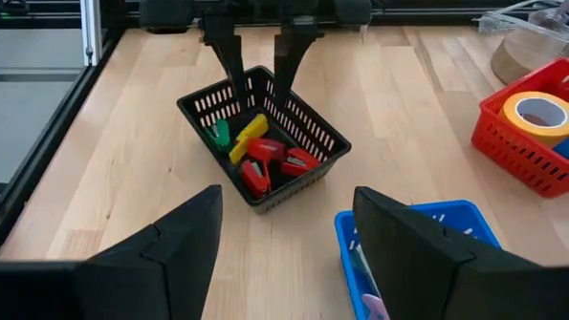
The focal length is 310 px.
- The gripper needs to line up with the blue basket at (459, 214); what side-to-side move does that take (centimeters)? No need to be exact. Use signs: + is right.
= 14
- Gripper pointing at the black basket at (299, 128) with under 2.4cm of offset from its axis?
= No
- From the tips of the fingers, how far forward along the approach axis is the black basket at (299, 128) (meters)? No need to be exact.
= 0.23
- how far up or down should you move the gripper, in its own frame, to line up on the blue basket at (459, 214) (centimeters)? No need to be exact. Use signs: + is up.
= -8
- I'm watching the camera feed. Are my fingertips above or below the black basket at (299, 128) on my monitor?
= Below
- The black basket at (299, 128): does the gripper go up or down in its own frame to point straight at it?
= down
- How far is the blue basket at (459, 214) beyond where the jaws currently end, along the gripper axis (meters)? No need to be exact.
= 0.11
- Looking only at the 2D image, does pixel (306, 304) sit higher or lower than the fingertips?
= Lower
